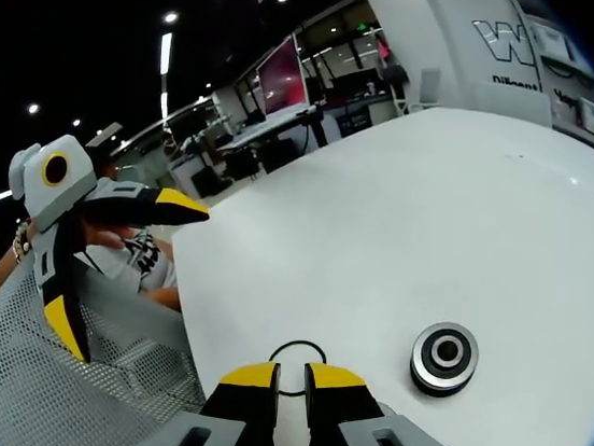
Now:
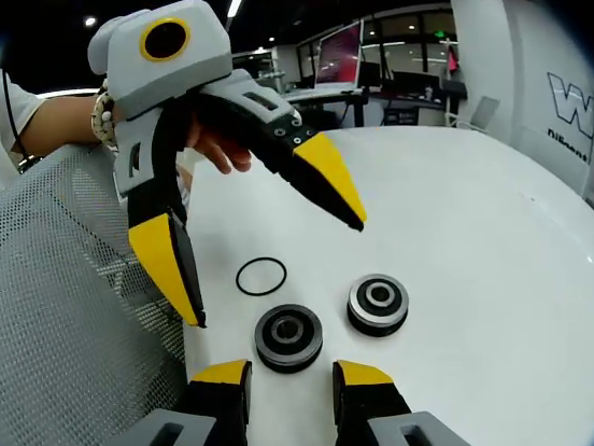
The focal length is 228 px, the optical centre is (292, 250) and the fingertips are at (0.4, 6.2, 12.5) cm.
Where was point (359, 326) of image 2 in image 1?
[431, 392]
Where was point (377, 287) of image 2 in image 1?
[443, 342]
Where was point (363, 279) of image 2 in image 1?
[425, 334]
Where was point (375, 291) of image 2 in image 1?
[441, 348]
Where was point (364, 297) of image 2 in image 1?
[429, 359]
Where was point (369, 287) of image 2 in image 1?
[434, 344]
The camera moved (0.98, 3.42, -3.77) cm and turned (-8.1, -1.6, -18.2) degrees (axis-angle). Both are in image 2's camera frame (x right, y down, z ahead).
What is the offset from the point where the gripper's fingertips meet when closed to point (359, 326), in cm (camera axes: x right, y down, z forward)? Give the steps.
Match in image 1: (431, 392)
Lens distortion: too large to triangulate
Depth by eye ≈ 13.8 cm
Right of the camera ≈ 4.4 cm
Down from the camera ≈ 5.0 cm
From the fingertips = (right, down, depth) − fingertips = (4.4, 5.0, 13.8) − (0.4, 6.2, 12.5) = (4.0, -1.2, 1.3) cm
Between the fingers? maybe
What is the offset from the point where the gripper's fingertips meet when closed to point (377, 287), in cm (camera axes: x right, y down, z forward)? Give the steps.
Match in image 1: (443, 342)
Lens distortion: too large to triangulate
Depth by eye ≈ 14.3 cm
Right of the camera ≈ 5.6 cm
Down from the camera ≈ 2.5 cm
From the fingertips = (right, down, depth) − fingertips = (5.6, 2.5, 14.3) − (0.4, 6.2, 12.5) = (5.2, -3.7, 1.8) cm
Between the fingers? no
